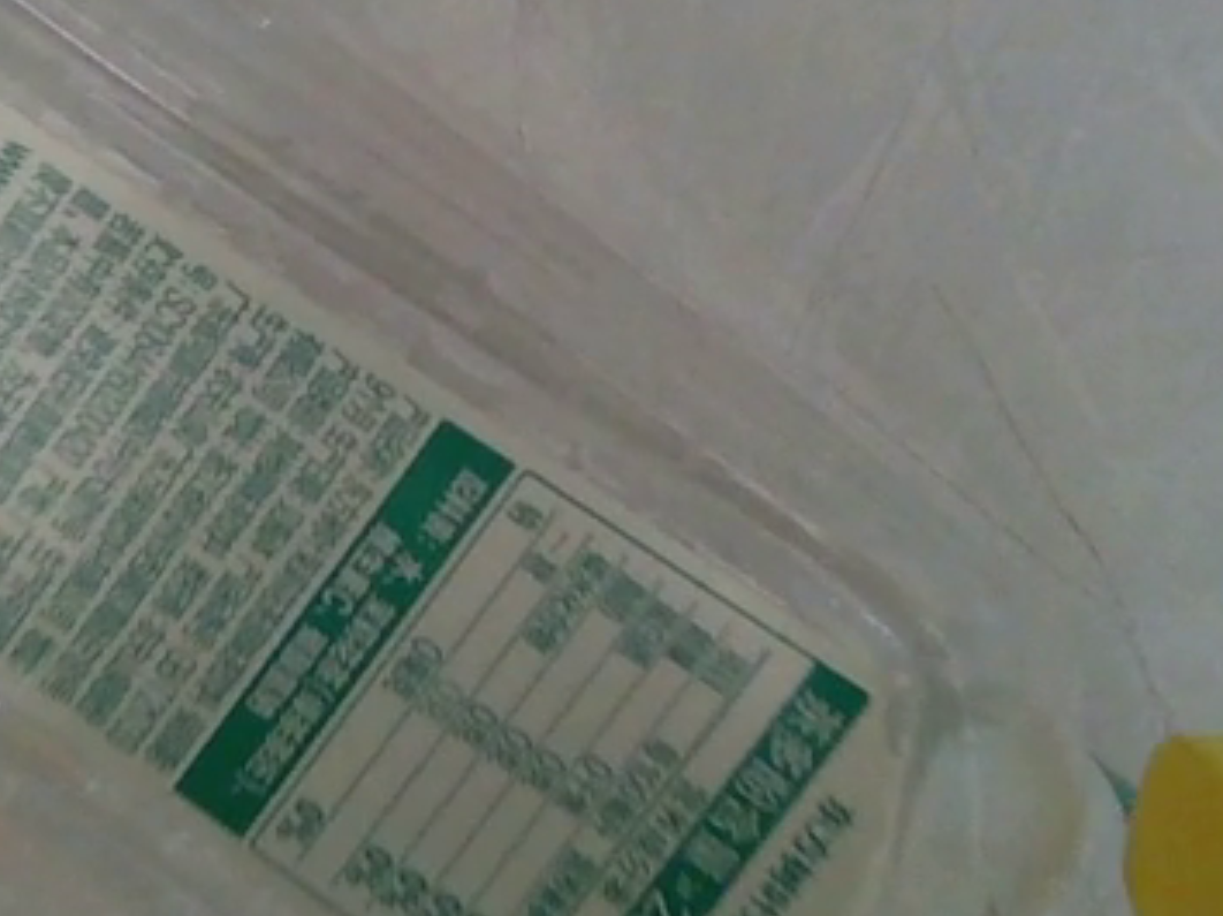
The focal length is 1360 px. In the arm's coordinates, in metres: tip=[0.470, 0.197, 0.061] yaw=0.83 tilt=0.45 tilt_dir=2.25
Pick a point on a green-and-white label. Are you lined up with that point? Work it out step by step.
Green-and-white label: at (278, 578)
Where the gripper would land: (415, 644)
Offset right in the image ≈ -0.013 m
Offset up in the image ≈ 0.007 m
Image right, in the arm's axes = (cos(yaw), sin(yaw)) = (cos(0.83), sin(0.83)) = (0.675, 0.738)
Image up, in the arm's axes = (-sin(yaw), cos(yaw)) = (-0.738, 0.675)
Move = offset right × image right + offset up × image up = -0.013 × (0.675, 0.738) + 0.007 × (-0.738, 0.675) = (-0.014, -0.005) m
Goal = tip + move = (0.470, 0.197) + (-0.014, -0.005) = (0.456, 0.192) m
Length of the move = √((-0.014)² + (-0.005)²) = 0.015 m
Lined up (within 0.02 m)? 0.015 < 0.02, so yes
